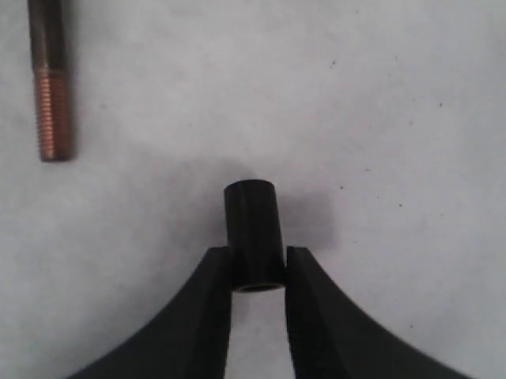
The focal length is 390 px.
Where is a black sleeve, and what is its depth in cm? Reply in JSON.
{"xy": [253, 229], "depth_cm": 11.5}
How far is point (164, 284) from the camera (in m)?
0.13
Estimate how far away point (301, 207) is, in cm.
15.3
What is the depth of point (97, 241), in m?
0.13
